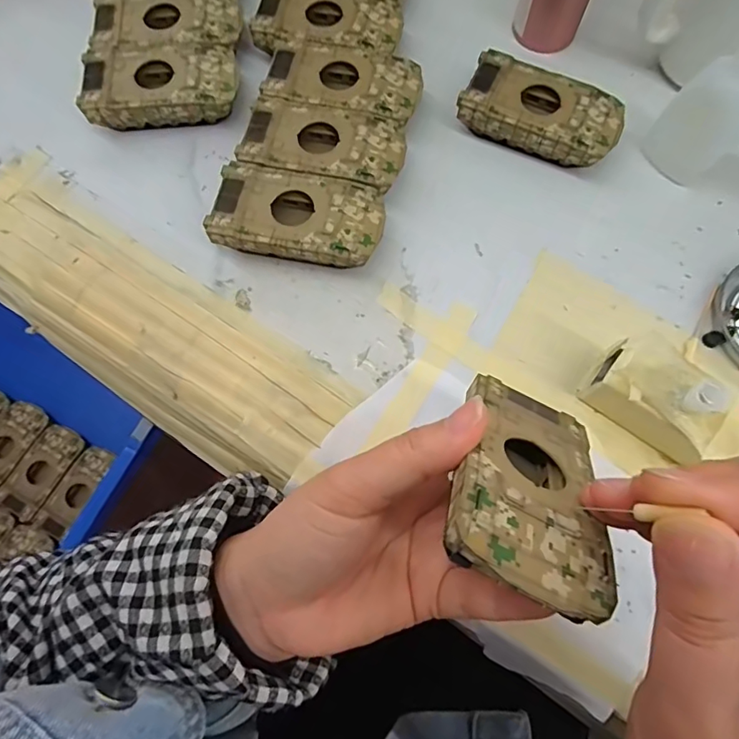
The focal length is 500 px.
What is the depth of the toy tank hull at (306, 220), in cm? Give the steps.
Edges: (214, 201), (383, 231)
Physical size ≈ 10.2 cm
Apparent size = √((383 - 214)² + (231 - 201)²) = 172 px
Depth = focal length × physical size / apparent size = 500 × 10.2 / 172 = 29.7 cm
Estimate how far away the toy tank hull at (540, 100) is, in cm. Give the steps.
Edges: (466, 85), (618, 141)
Physical size ≈ 10.3 cm
Apparent size = √((618 - 466)² + (141 - 85)²) = 162 px
Depth = focal length × physical size / apparent size = 500 × 10.3 / 162 = 31.8 cm
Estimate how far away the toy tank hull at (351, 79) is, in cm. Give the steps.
Edges: (272, 62), (421, 96)
Physical size ≈ 9.9 cm
Apparent size = √((421 - 272)² + (96 - 62)²) = 153 px
Depth = focal length × physical size / apparent size = 500 × 9.9 / 153 = 32.4 cm
